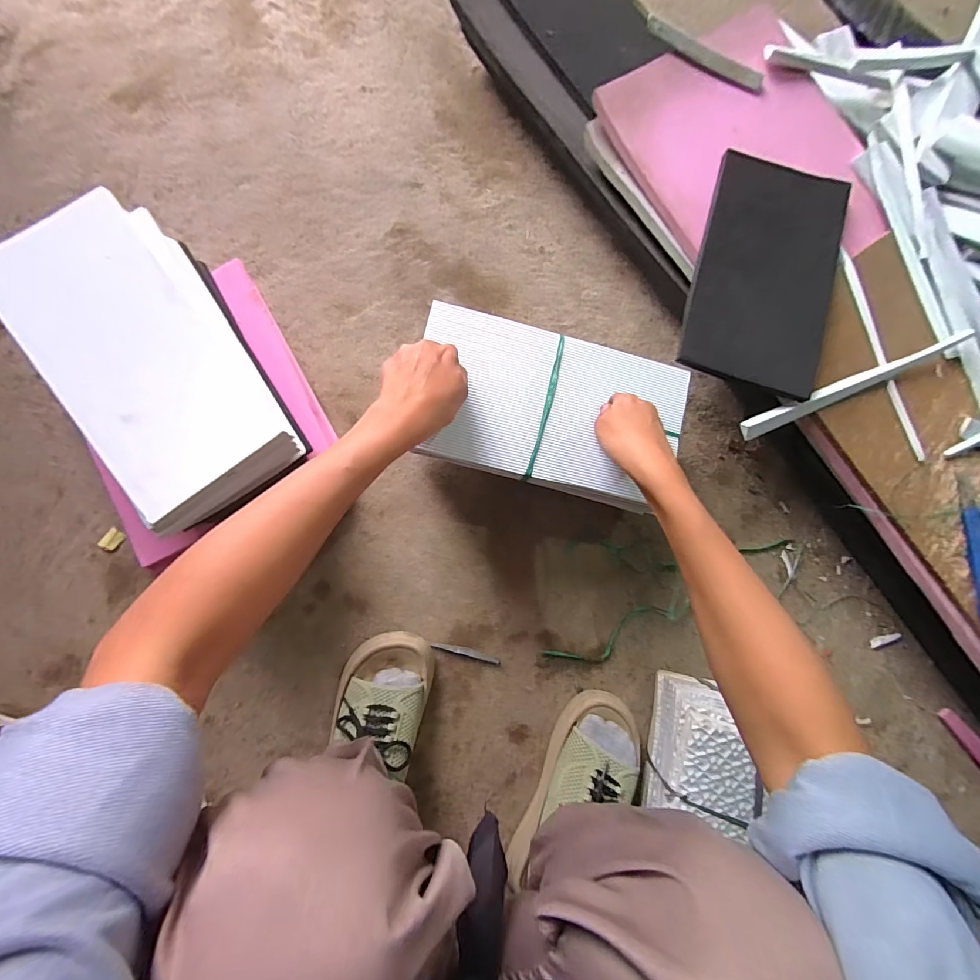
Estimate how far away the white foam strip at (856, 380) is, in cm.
47.4
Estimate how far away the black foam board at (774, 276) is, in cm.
48.1
